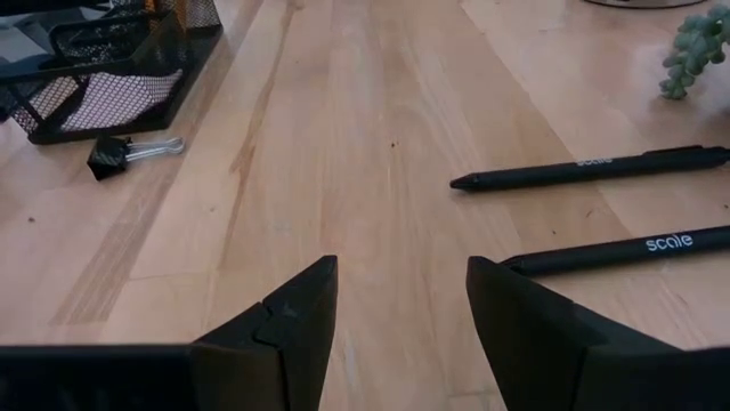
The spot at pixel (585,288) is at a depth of 15 centimetres.
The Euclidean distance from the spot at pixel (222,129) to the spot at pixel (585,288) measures 24 centimetres.
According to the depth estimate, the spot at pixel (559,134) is 22 centimetres from the camera.
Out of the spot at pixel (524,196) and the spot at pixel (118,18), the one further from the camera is the spot at pixel (118,18).
